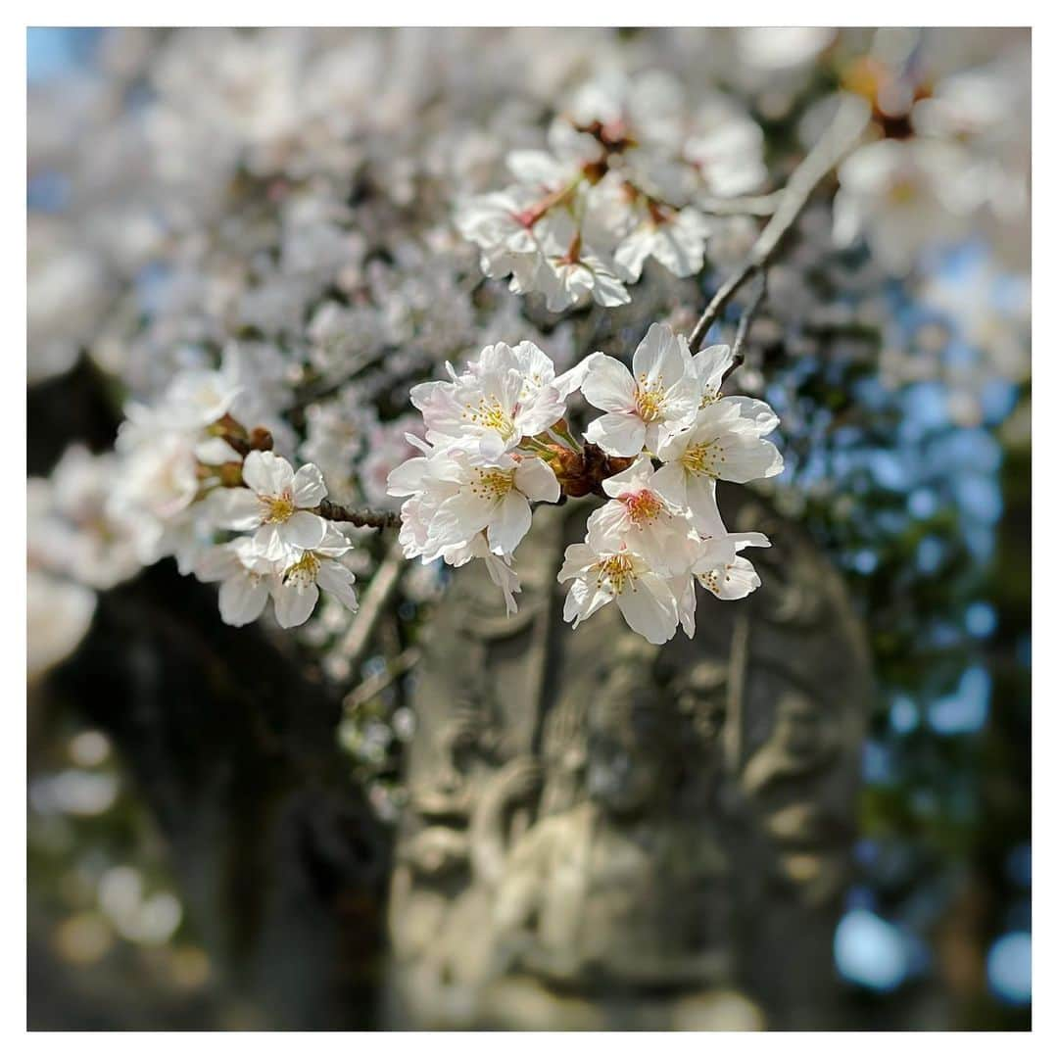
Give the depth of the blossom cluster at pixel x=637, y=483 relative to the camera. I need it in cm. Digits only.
42.6
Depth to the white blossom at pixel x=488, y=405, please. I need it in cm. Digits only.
42.9
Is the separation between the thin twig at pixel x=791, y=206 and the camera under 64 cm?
Yep.
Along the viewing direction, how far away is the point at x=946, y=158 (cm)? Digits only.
47.9
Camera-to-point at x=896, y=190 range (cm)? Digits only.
48.3
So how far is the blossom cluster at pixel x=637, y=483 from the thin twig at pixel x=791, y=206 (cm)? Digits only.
11.8
